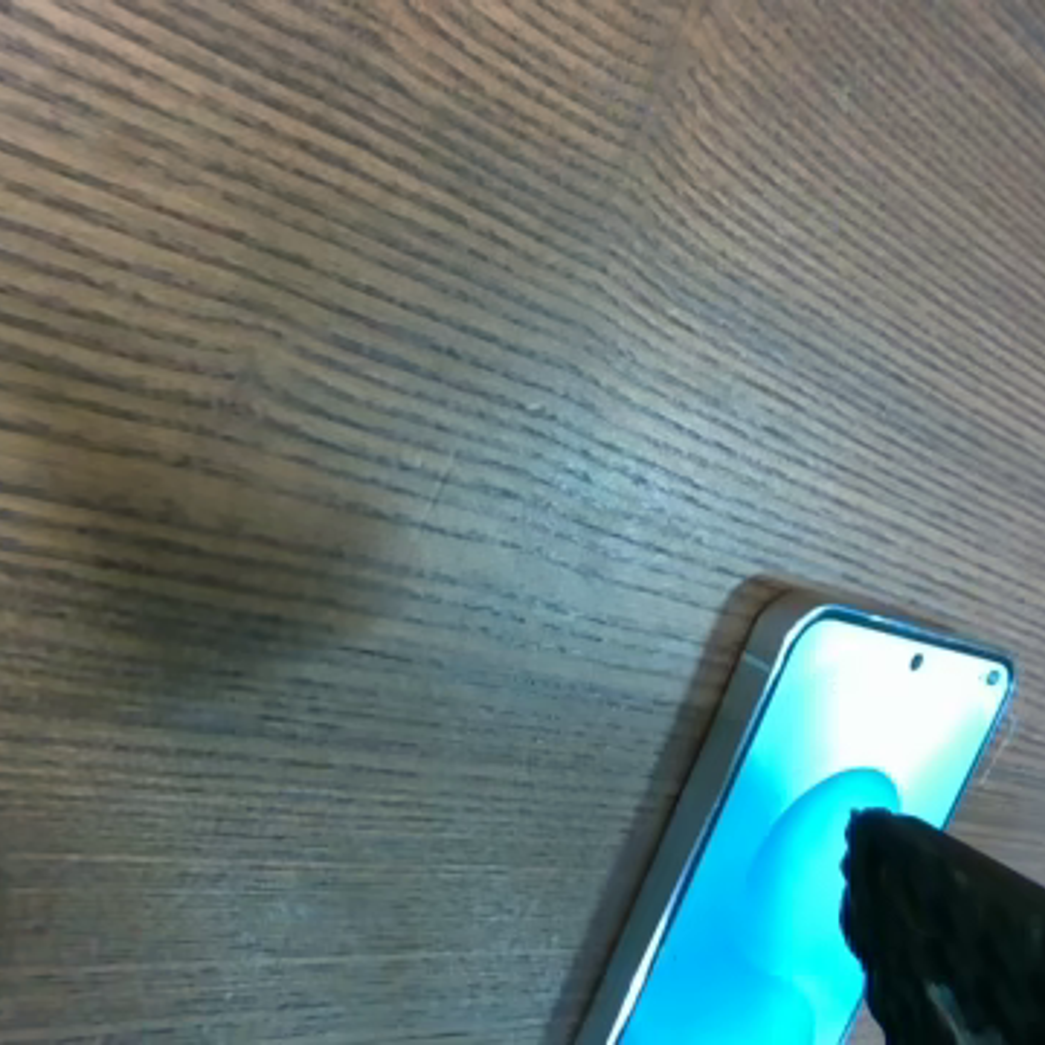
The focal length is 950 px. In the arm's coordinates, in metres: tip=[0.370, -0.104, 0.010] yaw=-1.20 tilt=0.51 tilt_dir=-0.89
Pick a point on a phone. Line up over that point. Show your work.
Phone: pixel (869, 698)
Going straight down, the gripper lands at: (320, 743)
Gap right in the picture ≈ 0.095 m
Gap up in the picture ≈ -0.013 m (measured in the arm's xy plane; from this camera angle, the point appears above the landing spot)
Picture right, in the arm's axes = (cos(yaw), sin(yaw)) = (cos(-1.20), sin(-1.20)) = (0.362, -0.932)
Picture up, in the arm's axes = (-sin(yaw), cos(yaw)) = (0.932, 0.362)
Move = gap right × picture right + gap up × picture up = 0.095 × (0.362, -0.932) + (-0.013) × (0.932, 0.362) = (0.022, -0.093) m
Goal = tip + move = (0.370, -0.104) + (0.022, -0.093) = (0.392, -0.197) m
Length of the move = √(0.022² + (-0.093)²) = 0.096 m
Lined up to begin with (within 0.02 m)? 0.096 ≥ 0.02, so no
